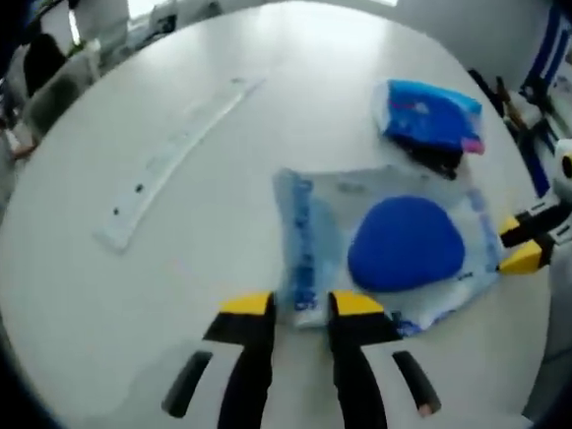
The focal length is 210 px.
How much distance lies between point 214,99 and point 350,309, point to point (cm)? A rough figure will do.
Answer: 27 centimeters
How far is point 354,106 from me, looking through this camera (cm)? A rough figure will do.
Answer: 23 centimeters
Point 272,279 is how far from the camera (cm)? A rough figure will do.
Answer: 13 centimeters
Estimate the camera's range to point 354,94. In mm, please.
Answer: 242 millimeters
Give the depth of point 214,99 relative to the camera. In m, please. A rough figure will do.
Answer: 0.23 meters
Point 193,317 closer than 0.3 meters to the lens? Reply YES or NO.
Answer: YES
